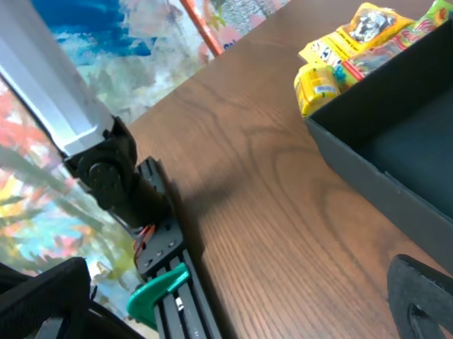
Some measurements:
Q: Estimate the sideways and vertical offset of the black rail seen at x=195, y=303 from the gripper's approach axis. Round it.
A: left: 4cm; down: 18cm
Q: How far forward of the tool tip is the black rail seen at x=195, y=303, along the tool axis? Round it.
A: around 15cm
